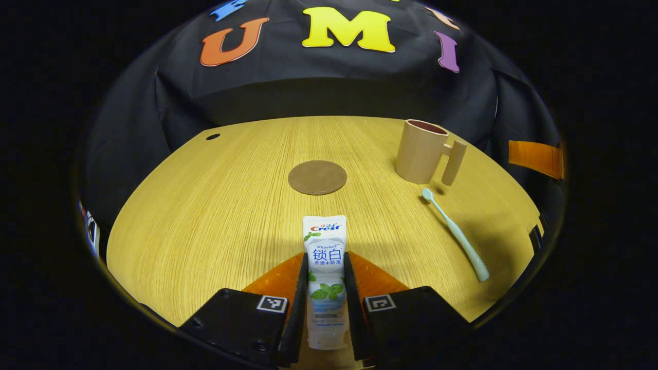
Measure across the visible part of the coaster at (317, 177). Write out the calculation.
Physical size ≈ 8.9 cm
Edges: (288, 178), (347, 178)
Size in pixels = 347 − 288 = 59 px
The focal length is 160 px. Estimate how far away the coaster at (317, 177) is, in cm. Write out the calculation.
Distance = focal length × physical size / size in pixels = 160 × 8.9 / 59 = 24.1 cm
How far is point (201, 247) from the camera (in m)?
0.139
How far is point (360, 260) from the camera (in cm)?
12.3
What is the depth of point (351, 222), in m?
0.183
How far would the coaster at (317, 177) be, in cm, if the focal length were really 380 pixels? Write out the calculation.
Distance = focal length × physical size / size in pixels = 380 × 8.9 / 59 = 57.3 cm
